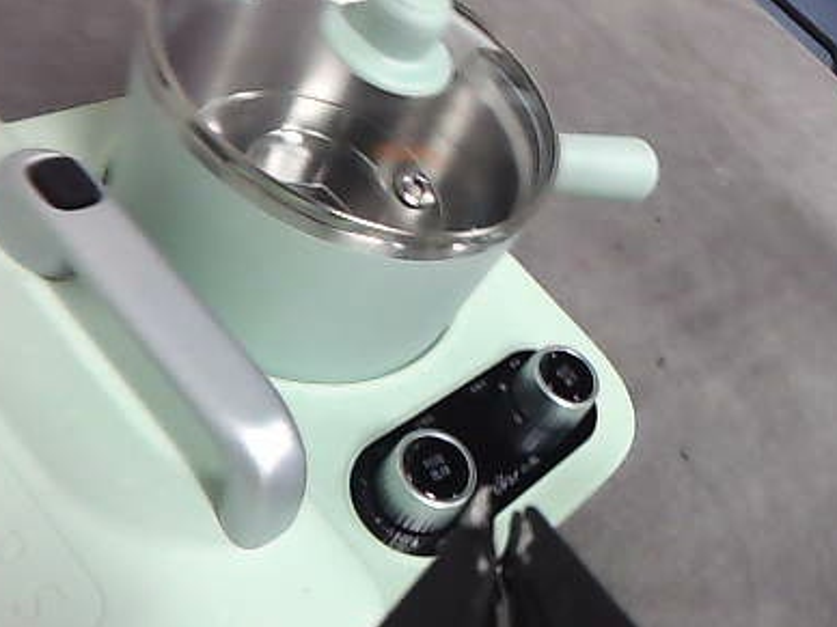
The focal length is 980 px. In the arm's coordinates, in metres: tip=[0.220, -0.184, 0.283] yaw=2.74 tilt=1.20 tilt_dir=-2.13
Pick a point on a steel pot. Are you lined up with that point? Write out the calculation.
Steel pot: at (346, 235)
Where the gripper would land if lowered vertically: below the image
Gap right in the image ~ -0.013 m
Gap up in the image ~ 0.174 m
Image right, in the arm's axes = (cos(yaw), sin(yaw)) = (cos(2.74), sin(2.74)) = (-0.920, 0.391)
Image up, in the arm's axes = (-sin(yaw), cos(yaw)) = (-0.391, -0.920)
Move = gap right * image right + gap up * image up = -0.013 * (-0.920, 0.391) + 0.174 * (-0.391, -0.920) = (-0.056, -0.165) m
Target = tip + move = (0.220, -0.184) + (-0.056, -0.165) = (0.164, -0.349) m
Distance to move = sqrt((-0.056)**2 + (-0.165)**2) = 0.174 m
Lined up (within 0.02 m)? 0.174 >= 0.02, so no
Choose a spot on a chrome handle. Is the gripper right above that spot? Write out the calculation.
Chrome handle: at (44, 207)
Where the gripper would land if lowered vertically: below the image
Gap right in the image ~ -0.098 m
Gap up in the image ~ 0.159 m
Image right, in the arm's axes = (cos(yaw), sin(yaw)) = (cos(2.74), sin(2.74)) = (-0.920, 0.391)
Image up, in the arm's axes = (-sin(yaw), cos(yaw)) = (-0.391, -0.920)
Move = gap right * image right + gap up * image up = -0.098 * (-0.920, 0.391) + 0.159 * (-0.391, -0.920) = (0.028, -0.185) m
Target = tip + move = (0.220, -0.184) + (0.028, -0.185) = (0.248, -0.369) m
Distance to move = sqrt(0.028**2 + (-0.185)**2) = 0.187 m
Lined up (within 0.02 m)? 0.187 >= 0.02, so no
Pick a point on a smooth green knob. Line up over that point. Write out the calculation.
Smooth green knob: at (385, 35)
Where the gripper would land if lowered vertically: below the image
Gap right in the image ~ -0.017 m
Gap up in the image ~ 0.236 m
Image right, in the arm's axes = (cos(yaw), sin(yaw)) = (cos(2.74), sin(2.74)) = (-0.920, 0.391)
Image up, in the arm's axes = (-sin(yaw), cos(yaw)) = (-0.391, -0.920)
Move = gap right * image right + gap up * image up = -0.017 * (-0.920, 0.391) + 0.236 * (-0.391, -0.920) = (-0.077, -0.224) m
Target = tip + move = (0.220, -0.184) + (-0.077, -0.224) = (0.143, -0.408) m
Distance to move = sqrt((-0.077)**2 + (-0.224)**2) = 0.237 m
Lined up already (within 0.02 m)? 0.237 >= 0.02, so no
